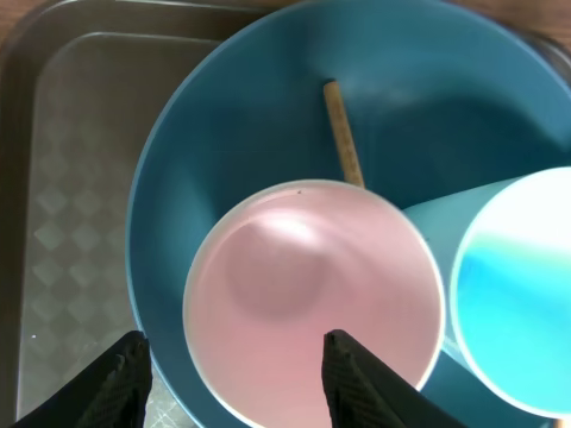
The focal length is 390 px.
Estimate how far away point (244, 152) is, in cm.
19.0
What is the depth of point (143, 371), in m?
0.09
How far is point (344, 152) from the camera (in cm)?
18.2
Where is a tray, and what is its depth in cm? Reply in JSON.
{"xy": [99, 57], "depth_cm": 19.5}
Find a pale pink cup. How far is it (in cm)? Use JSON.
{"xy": [315, 265], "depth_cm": 18.2}
